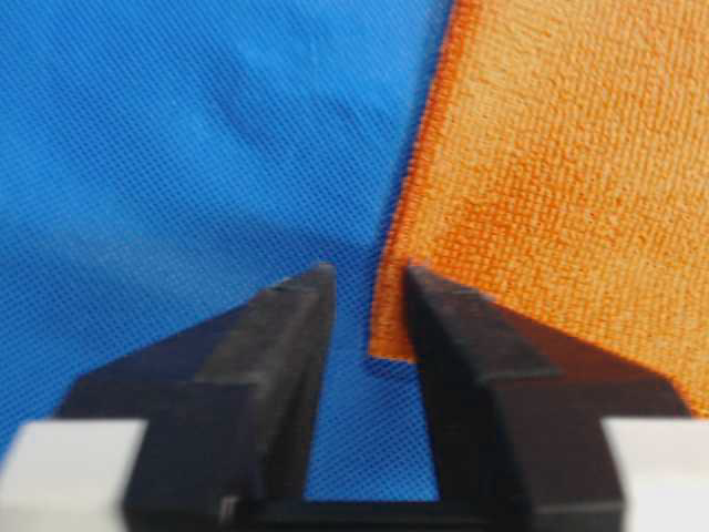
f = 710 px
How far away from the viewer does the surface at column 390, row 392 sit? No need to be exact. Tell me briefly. Close to 16 centimeters.
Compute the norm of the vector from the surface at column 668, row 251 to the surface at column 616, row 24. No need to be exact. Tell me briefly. The distance is about 6 centimeters.
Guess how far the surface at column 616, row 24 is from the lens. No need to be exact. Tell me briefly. 18 centimeters from the camera.
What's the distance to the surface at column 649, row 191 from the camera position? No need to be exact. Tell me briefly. I'd estimate 17 centimeters.
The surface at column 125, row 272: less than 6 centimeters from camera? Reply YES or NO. NO.
